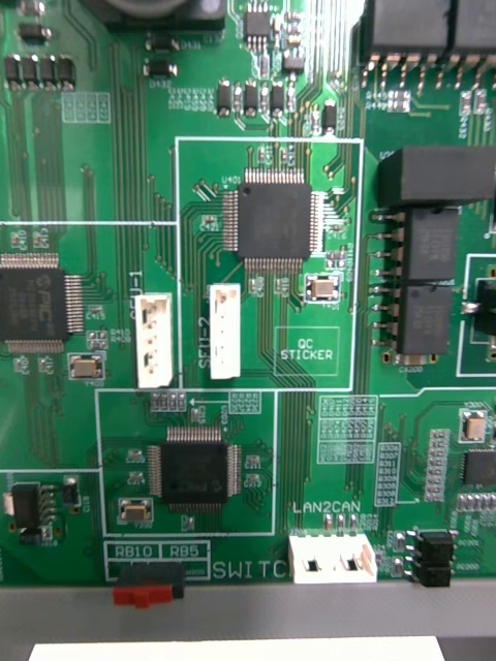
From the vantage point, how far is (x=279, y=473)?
6.2 centimetres

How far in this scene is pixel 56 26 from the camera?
0.052 m

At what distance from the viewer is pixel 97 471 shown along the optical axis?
0.061m

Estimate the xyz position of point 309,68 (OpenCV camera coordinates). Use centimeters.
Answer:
(0.9, -3.5, 5.3)

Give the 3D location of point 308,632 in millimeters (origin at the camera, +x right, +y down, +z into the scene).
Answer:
(11, 50, 67)

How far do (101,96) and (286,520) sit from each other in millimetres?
67

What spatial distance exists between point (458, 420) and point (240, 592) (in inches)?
1.74

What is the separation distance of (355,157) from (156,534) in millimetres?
63

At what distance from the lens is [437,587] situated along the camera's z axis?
0.063 m

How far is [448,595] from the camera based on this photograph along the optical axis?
0.218ft

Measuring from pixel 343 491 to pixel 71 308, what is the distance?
4.9 centimetres

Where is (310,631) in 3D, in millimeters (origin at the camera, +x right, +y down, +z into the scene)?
(11, 50, 67)

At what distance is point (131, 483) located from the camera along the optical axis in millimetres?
62

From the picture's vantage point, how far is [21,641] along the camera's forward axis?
0.065 meters

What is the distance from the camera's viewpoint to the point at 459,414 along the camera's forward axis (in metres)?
0.061

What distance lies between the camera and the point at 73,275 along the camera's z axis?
0.057 metres
